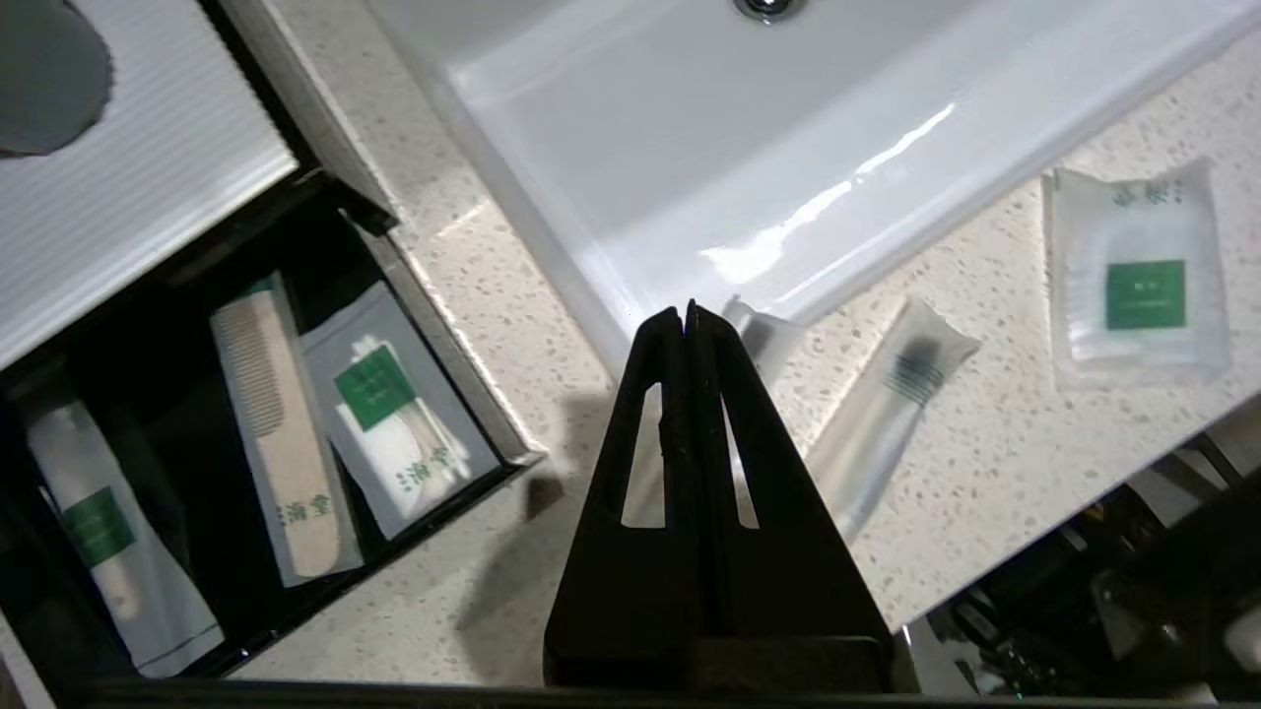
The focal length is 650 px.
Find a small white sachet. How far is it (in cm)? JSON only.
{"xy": [1139, 286], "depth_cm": 26.6}
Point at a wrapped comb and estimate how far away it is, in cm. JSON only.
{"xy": [276, 422], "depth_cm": 28.7}
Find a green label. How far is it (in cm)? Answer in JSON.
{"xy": [373, 386], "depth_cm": 28.3}
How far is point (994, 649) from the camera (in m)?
0.46
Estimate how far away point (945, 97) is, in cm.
43.8
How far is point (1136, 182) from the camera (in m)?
0.27
